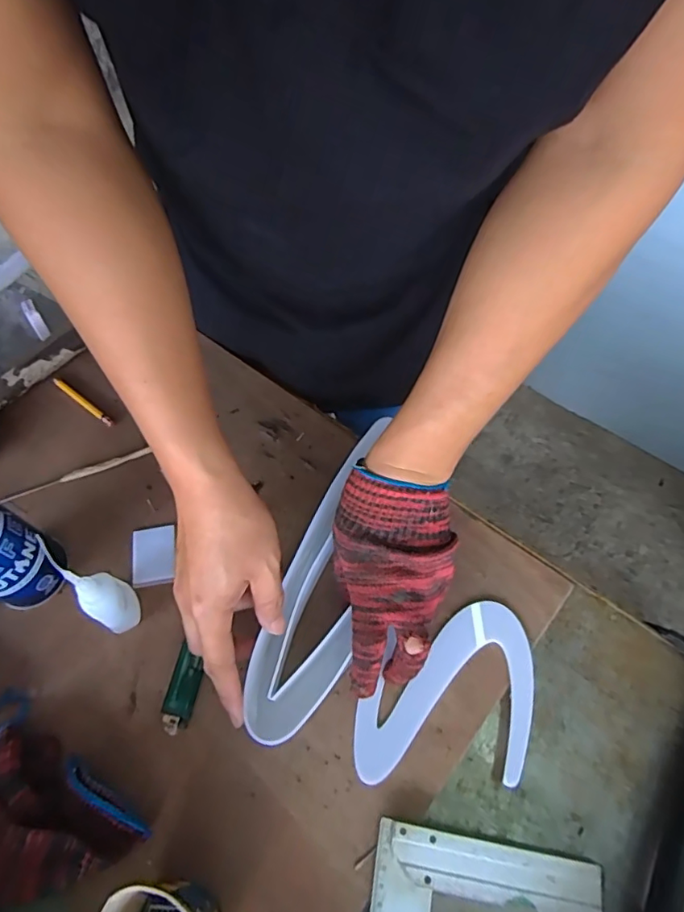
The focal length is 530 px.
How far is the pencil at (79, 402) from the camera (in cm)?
56.8
